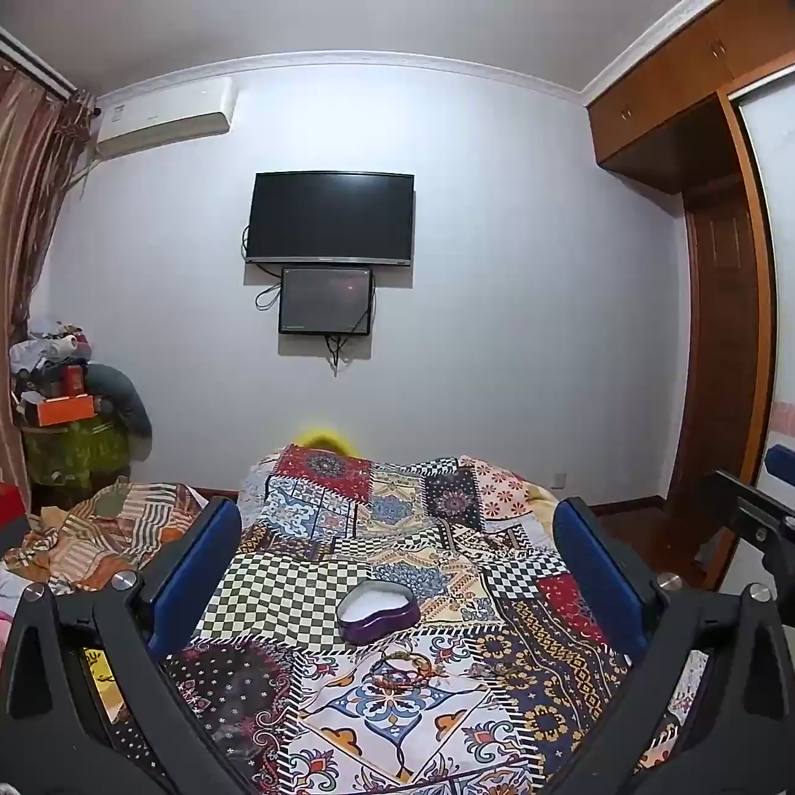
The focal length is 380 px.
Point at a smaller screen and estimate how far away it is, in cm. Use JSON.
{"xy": [326, 301], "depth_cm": 152.6}
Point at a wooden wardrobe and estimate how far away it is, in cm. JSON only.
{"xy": [715, 306], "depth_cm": 151.1}
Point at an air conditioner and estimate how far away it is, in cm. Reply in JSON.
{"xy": [167, 120], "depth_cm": 123.1}
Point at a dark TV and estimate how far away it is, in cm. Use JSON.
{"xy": [331, 219], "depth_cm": 148.1}
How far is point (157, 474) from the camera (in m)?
1.62
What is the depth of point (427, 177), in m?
1.56
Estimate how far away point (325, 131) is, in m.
1.47
